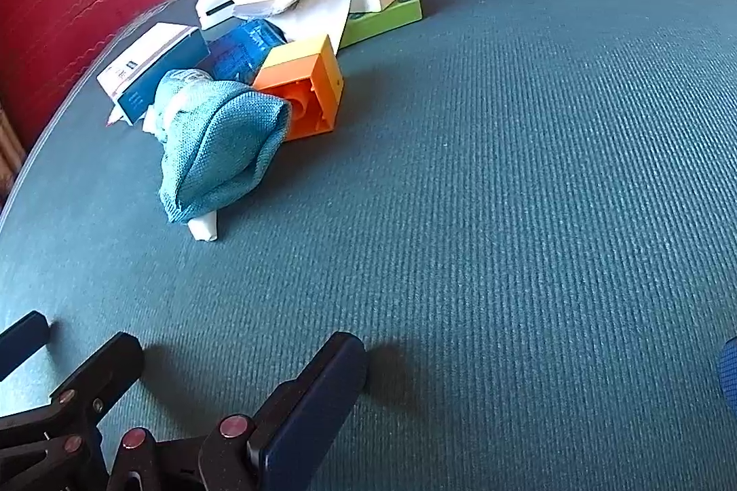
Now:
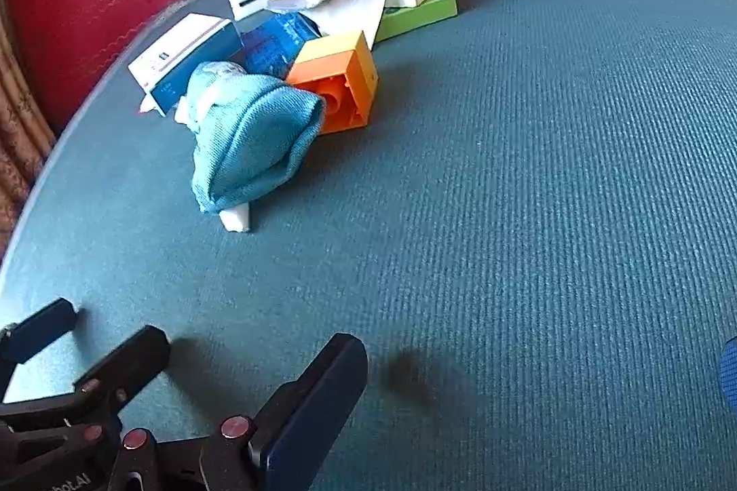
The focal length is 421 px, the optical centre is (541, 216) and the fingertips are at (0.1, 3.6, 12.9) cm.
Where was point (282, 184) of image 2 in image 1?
[249, 191]
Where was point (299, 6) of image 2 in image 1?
[265, 12]
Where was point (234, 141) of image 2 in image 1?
[200, 148]
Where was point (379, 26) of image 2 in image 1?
[344, 31]
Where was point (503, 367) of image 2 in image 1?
[477, 368]
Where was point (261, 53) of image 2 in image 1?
[227, 60]
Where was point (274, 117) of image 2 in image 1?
[240, 122]
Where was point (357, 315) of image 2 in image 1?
[328, 321]
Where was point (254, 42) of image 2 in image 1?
[221, 50]
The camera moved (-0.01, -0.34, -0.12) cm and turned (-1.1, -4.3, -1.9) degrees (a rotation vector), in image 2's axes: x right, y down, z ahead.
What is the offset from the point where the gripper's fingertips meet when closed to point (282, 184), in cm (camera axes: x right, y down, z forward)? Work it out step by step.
In image 1: (249, 191)
Lens distortion: too large to triangulate
Depth ≈ 15.5 cm
Right of the camera ≈ -11.1 cm
Down from the camera ≈ -1.4 cm
Offset = (right, down, depth) - fingertips = (-11.1, -1.4, 15.5) - (0.1, 3.6, 12.9) = (-11.2, -5.0, 2.6) cm
Is that point where the fingertips would close? no
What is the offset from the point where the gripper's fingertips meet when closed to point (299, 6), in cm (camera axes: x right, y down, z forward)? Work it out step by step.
In image 1: (265, 12)
Lens distortion: too large to triangulate
Depth ≈ 18.6 cm
Right of the camera ≈ -13.6 cm
Down from the camera ≈ -11.8 cm
Offset = (right, down, depth) - fingertips = (-13.6, -11.8, 18.6) - (0.1, 3.6, 12.9) = (-13.7, -15.4, 5.7) cm
Is that point where the fingertips would close? no
